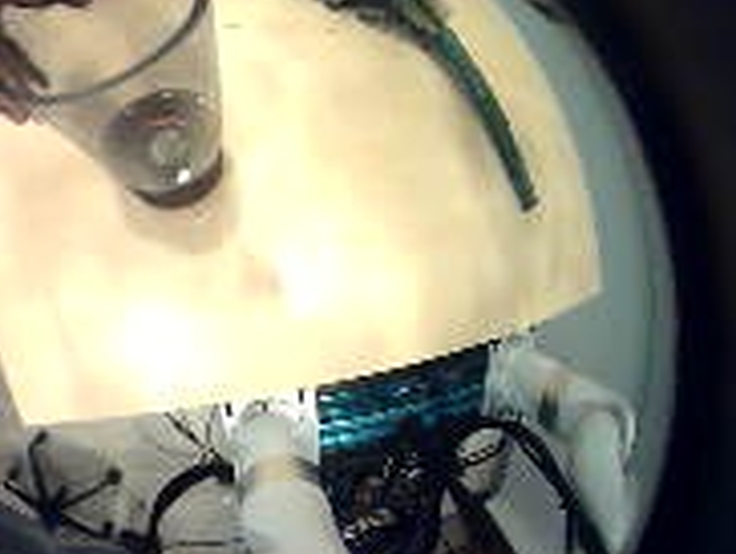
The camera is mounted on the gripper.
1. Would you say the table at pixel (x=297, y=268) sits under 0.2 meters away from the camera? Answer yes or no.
No.
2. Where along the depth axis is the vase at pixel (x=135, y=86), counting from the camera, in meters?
It's roughly 0.09 meters from the lens.
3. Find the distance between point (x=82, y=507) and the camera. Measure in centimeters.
Looks like 72 centimeters.
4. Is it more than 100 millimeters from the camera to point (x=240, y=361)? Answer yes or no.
Yes.
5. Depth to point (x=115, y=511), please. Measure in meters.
About 0.78 meters from the camera.
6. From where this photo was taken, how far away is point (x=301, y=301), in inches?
15 inches, roughly.
